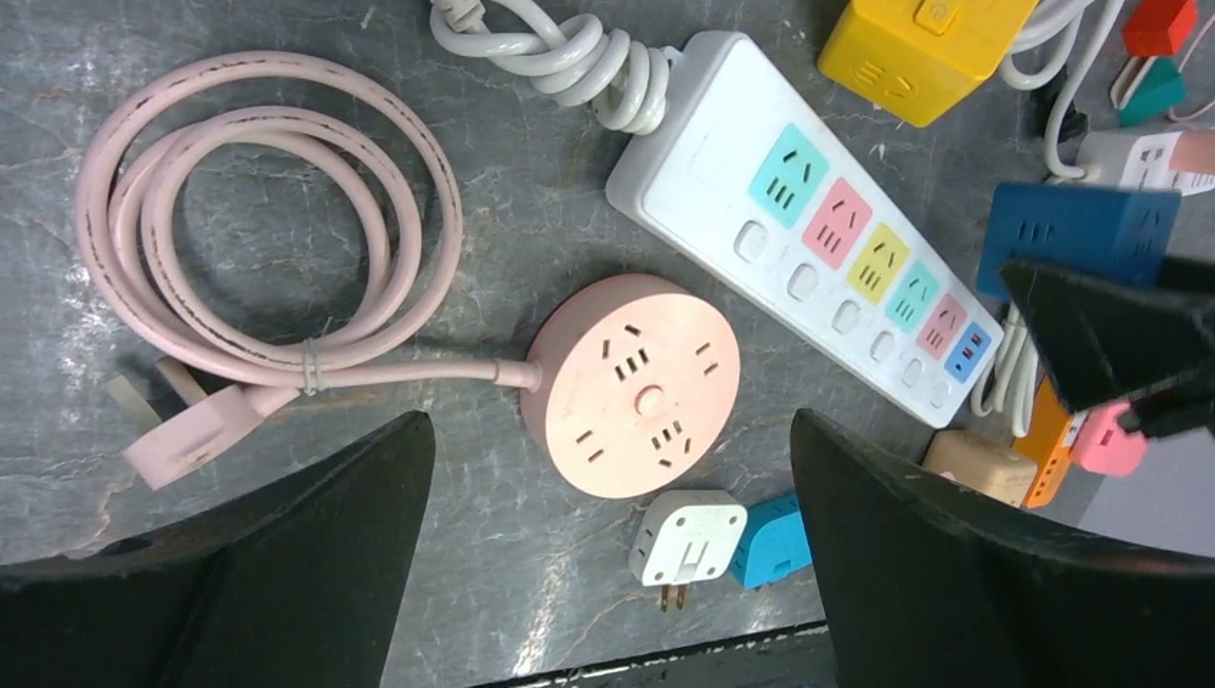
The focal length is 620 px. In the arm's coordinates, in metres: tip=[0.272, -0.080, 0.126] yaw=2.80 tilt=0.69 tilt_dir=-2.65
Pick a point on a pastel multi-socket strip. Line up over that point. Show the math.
Pastel multi-socket strip: at (740, 182)
Where the gripper would land: (465, 292)
Gap right in the picture ≈ 0.108 m
Gap up in the picture ≈ 0.039 m
Picture right, in the arm's axes = (cos(yaw), sin(yaw)) = (cos(2.80), sin(2.80)) = (-0.942, 0.335)
Picture up, in the arm's axes = (-sin(yaw), cos(yaw)) = (-0.335, -0.942)
Move = gap right × picture right + gap up × picture up = 0.108 × (-0.942, 0.335) + 0.039 × (-0.335, -0.942) = (-0.115, -0.001) m
Target = tip + move = (0.272, -0.080) + (-0.115, -0.001) = (0.157, -0.081) m
Length of the move = √((-0.115)² + (-0.001)²) = 0.115 m
Lined up already (within 0.02 m)? 0.115 ≥ 0.02, so no
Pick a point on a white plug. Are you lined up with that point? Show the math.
White plug: at (694, 522)
Where the gripper would land: (465, 292)
Gap right in the picture ≈ 0.111 m
Gap up in the picture ≈ -0.146 m
Picture right, in the arm's axes = (cos(yaw), sin(yaw)) = (cos(2.80), sin(2.80)) = (-0.942, 0.335)
Picture up, in the arm's axes = (-sin(yaw), cos(yaw)) = (-0.335, -0.942)
Move = gap right × picture right + gap up × picture up = 0.111 × (-0.942, 0.335) + (-0.146) × (-0.335, -0.942) = (-0.056, 0.175) m
Target = tip + move = (0.272, -0.080) + (-0.056, 0.175) = (0.216, 0.095) m
Length of the move = √((-0.056)² + 0.175²) = 0.184 m
Lined up (within 0.02 m)? 0.184 ≥ 0.02, so no
